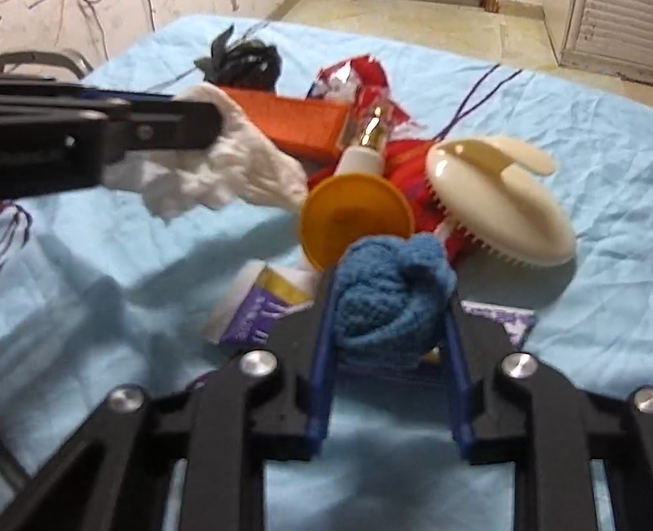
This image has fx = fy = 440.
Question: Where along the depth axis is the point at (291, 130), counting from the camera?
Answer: Roughly 0.200 meters

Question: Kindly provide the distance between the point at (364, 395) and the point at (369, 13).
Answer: Roughly 2.366 meters

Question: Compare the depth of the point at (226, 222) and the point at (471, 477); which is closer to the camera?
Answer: The point at (471, 477)

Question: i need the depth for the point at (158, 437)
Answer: Roughly 0.073 meters

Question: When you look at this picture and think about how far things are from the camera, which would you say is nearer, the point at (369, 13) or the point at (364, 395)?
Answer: The point at (364, 395)

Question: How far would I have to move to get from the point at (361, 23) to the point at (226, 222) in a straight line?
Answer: Roughly 2.156 meters

